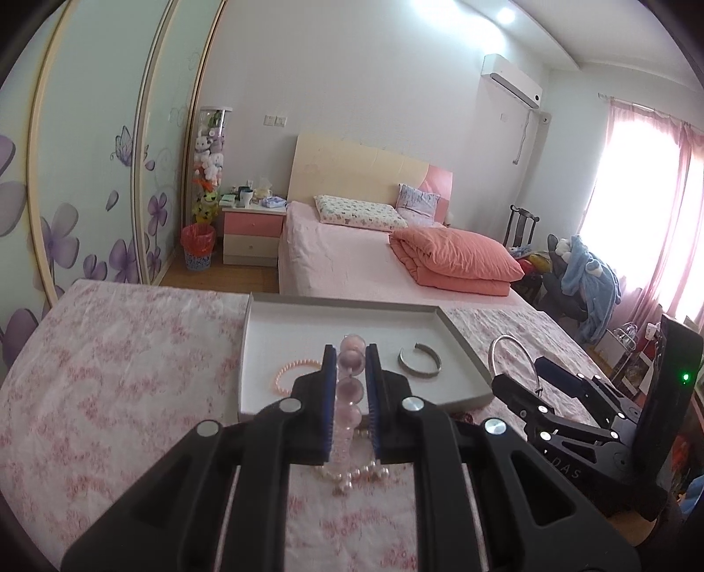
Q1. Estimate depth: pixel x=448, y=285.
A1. In camera coordinates, pixel x=448, y=285 has a depth of 51.8 in.

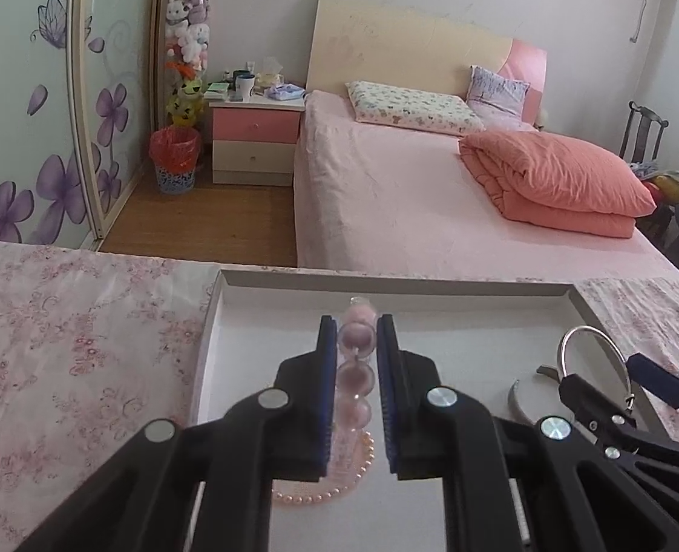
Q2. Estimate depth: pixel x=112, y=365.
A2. In camera coordinates, pixel x=112, y=365 has a depth of 8.6 in.

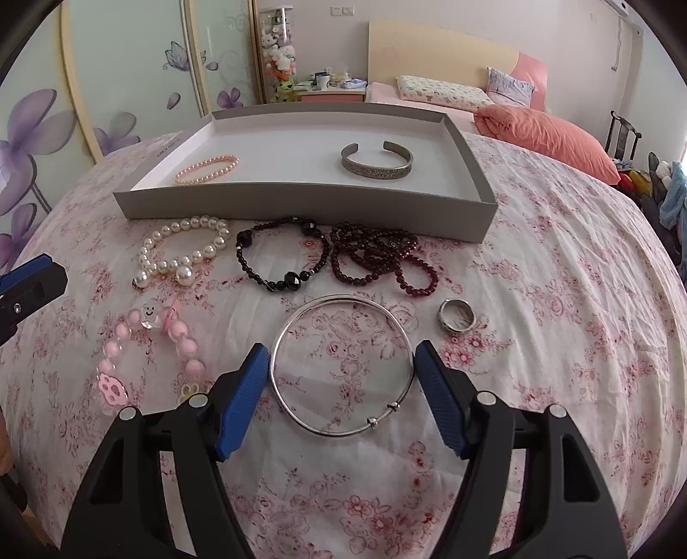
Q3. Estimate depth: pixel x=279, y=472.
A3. In camera coordinates, pixel x=279, y=472 has a depth of 3.4 in.

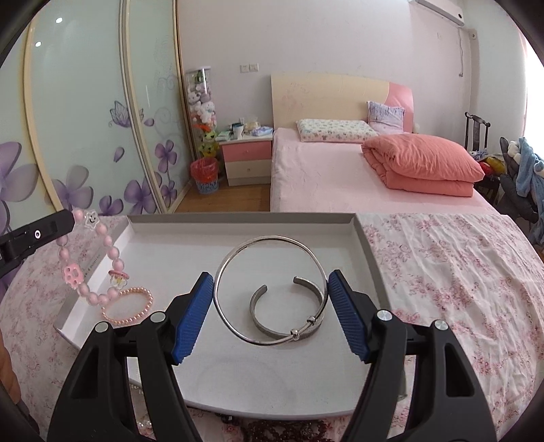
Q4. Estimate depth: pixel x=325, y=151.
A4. In camera coordinates, pixel x=325, y=151 has a depth of 52.8 in.

